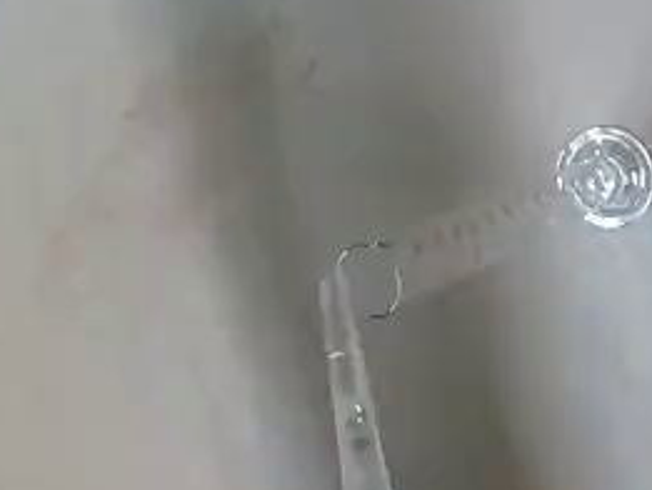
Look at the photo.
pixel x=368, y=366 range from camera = 0.698 metres.
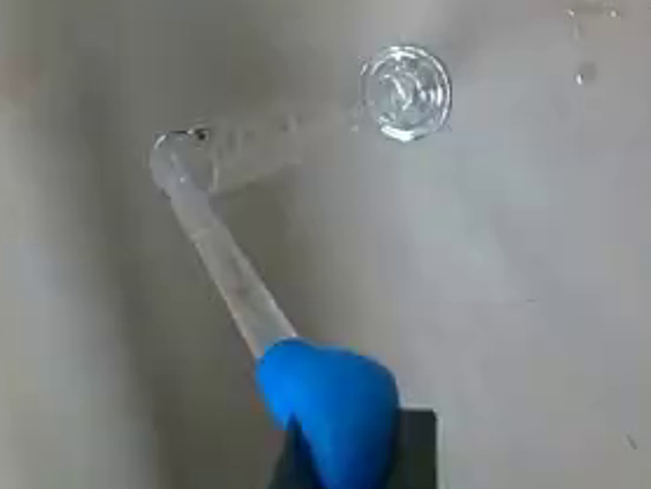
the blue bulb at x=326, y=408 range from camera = 0.141 metres.
